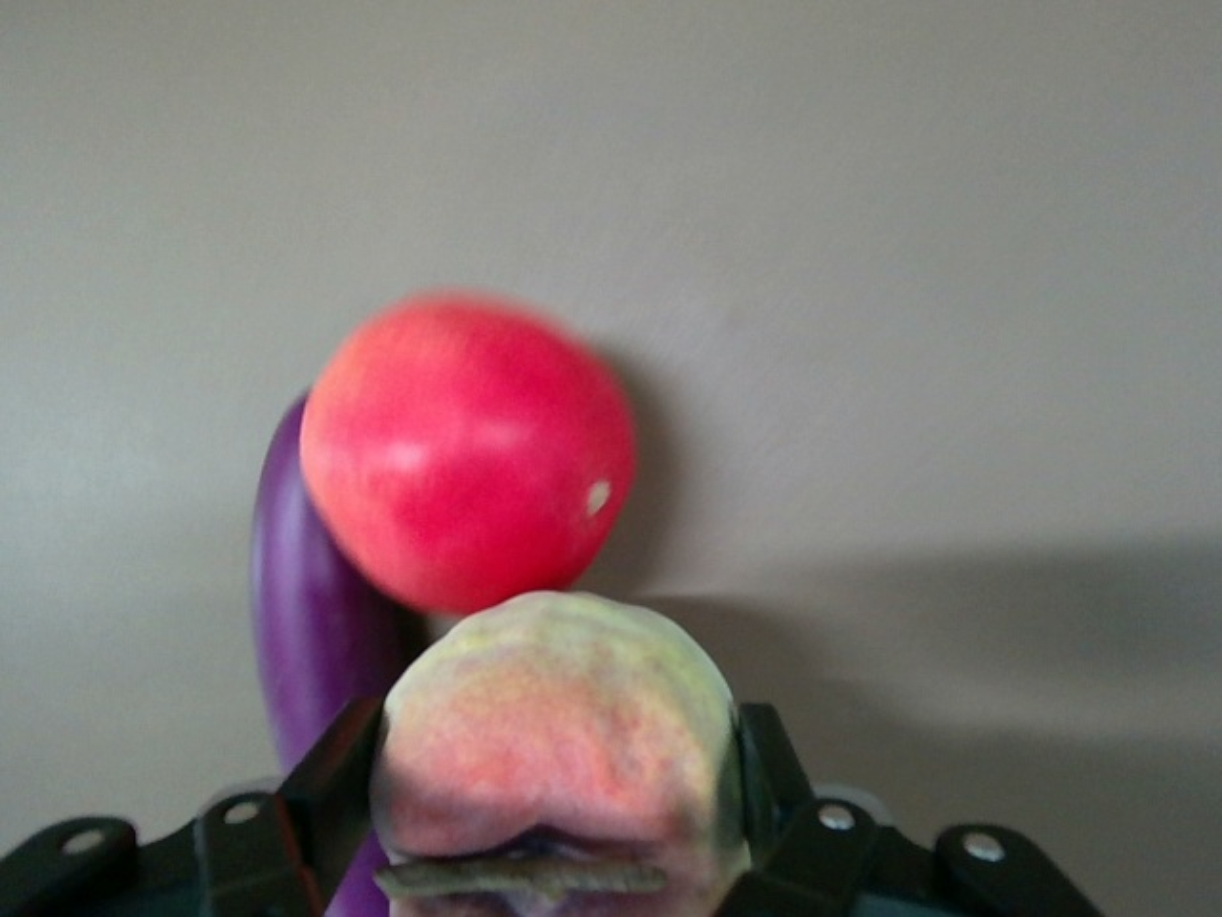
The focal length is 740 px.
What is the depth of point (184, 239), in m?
0.268
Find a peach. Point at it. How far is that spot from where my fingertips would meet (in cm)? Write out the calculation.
Where the fingertips would meet: at (567, 730), depth ≈ 16.4 cm
Peach: at (558, 753), depth ≈ 12.7 cm
Forward = object depth - fingertip depth = 12.7 - 16.4 = -3.7 cm
Right of the fingertips ≈ 0.1 cm
Down from the fingertips ≈ -0.9 cm
Distance = √(forward² + right² + down²) = √((-3.7)² + 0.1² + (-0.9)²) = 3.8 cm
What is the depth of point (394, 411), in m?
0.163
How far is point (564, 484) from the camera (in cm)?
16.6
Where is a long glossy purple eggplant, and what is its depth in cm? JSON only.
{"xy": [333, 640], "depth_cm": 19.3}
